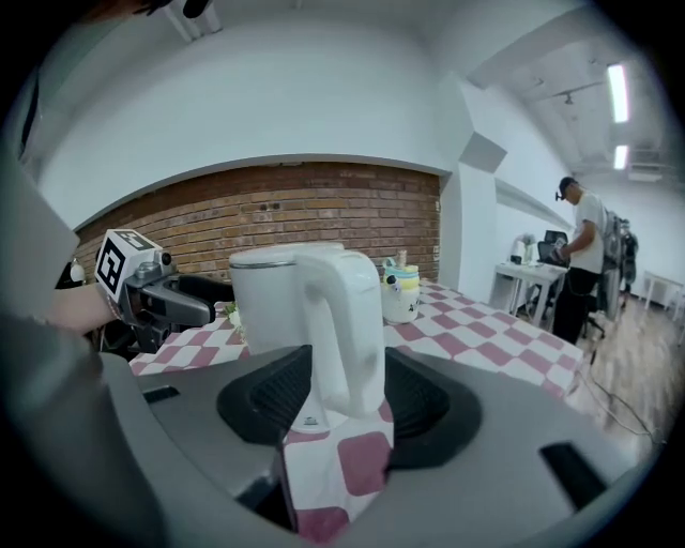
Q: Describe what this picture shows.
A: A gripper holds a white object with a handle-like part over a table with a checkered covering, while another gripper is at the left and a person in a white shirt stands in the background at the right.
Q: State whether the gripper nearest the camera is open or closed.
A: closed on a white object
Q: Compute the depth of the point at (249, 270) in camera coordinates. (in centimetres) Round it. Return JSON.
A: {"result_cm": 13}
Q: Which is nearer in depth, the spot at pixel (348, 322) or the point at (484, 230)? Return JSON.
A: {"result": "spot at pixel (348, 322)"}
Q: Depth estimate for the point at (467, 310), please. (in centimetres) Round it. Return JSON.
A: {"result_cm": 48}
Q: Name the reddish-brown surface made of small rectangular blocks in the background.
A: a brick wall
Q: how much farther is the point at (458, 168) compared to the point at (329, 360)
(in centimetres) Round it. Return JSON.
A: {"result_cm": 62}
